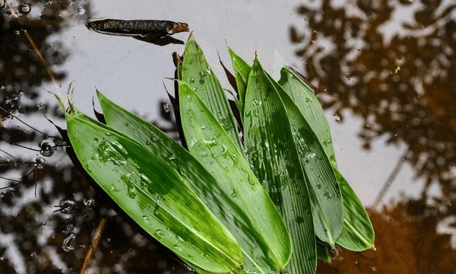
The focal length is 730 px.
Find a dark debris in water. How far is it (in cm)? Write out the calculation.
Pixel: (140, 29)
Edges: (86, 24), (188, 30)
Apparent span = √((188 − 86)² + (30 − 24)²) = 102 px
Actual span ≈ 9.6 cm
Depth = focal length × actual span / apparent span = 730 × 9.6 / 102 = 68.7 cm
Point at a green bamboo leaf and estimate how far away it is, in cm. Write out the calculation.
Pixel: (320, 126)
Edges: (291, 68), (365, 248)
Apparent span = √((365 − 291)² + (248 − 68)²) = 195 px
Actual span ≈ 17.8 cm
Depth = focal length × actual span / apparent span = 730 × 17.8 / 195 = 66.6 cm
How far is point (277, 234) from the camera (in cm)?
64.4
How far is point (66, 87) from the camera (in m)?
0.687
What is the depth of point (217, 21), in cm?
70.7
